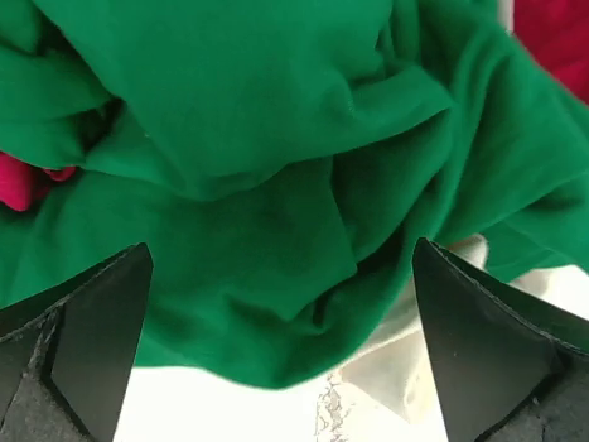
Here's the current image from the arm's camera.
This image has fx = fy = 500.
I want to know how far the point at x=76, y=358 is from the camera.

9.8 cm.

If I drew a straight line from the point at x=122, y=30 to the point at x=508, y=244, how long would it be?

15.7 cm.

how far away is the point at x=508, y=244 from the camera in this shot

19.3 cm.

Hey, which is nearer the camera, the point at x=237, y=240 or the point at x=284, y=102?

The point at x=284, y=102.

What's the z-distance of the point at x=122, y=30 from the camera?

13.6 cm.

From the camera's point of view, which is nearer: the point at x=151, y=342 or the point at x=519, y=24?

The point at x=151, y=342.

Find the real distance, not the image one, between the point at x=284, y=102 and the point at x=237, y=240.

5.0 cm.

